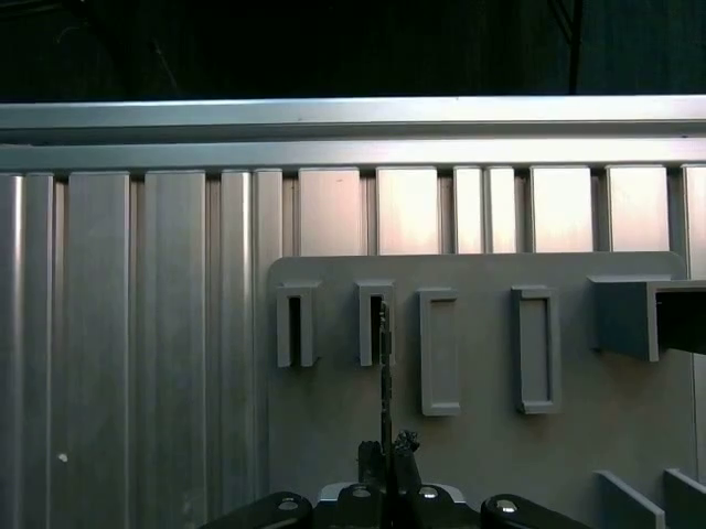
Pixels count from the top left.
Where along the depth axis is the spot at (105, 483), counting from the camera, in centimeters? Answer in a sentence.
From the viewpoint of this photo, the spot at (105, 483) is 21.8 centimeters away.
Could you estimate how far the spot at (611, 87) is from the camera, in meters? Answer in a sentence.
Measured from the camera, the spot at (611, 87) is 1.054 meters away.
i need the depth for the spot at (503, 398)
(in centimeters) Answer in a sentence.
The z-distance from the camera to the spot at (503, 398) is 21.3 centimeters.
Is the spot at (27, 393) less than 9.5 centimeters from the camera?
No.
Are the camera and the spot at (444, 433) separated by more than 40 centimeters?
No.
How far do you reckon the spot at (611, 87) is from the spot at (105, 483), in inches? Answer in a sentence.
Going straight from the spot at (611, 87) to the spot at (105, 483) covers 49.5 inches.
